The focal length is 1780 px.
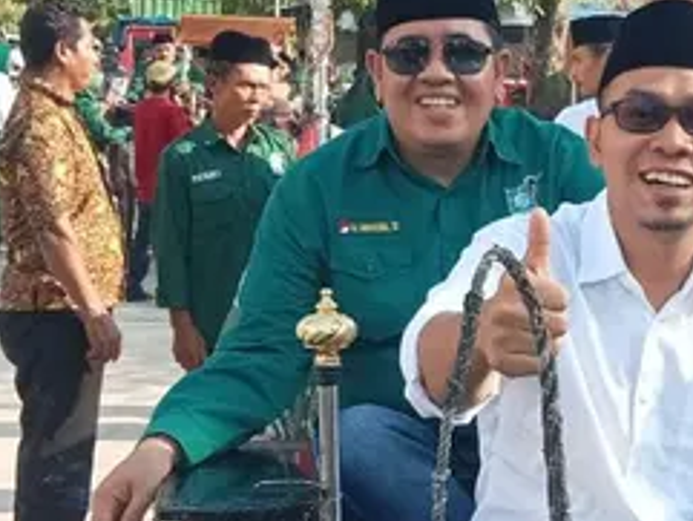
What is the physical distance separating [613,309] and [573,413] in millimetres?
180

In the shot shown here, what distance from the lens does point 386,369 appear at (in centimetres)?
346

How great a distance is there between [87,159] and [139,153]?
133 inches

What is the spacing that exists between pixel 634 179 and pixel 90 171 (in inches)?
139

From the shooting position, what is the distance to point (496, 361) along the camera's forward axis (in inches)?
93.3

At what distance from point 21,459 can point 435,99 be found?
288 centimetres

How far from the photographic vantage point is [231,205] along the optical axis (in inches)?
244

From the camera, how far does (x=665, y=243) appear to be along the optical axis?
9.16ft

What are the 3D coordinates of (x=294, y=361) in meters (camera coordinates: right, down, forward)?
(-0.09, 0.19, 3.43)

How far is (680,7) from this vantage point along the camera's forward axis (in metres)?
2.76

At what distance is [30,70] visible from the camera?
19.5ft

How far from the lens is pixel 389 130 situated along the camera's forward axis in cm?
364

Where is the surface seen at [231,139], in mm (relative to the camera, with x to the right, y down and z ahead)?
(-393, -423, 6339)

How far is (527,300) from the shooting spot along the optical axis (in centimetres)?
223

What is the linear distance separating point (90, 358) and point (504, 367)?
3720mm

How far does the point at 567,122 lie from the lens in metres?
6.06

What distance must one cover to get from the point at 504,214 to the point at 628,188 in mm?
861

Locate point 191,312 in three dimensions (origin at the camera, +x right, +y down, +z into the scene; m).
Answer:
(-0.52, 0.17, 6.29)
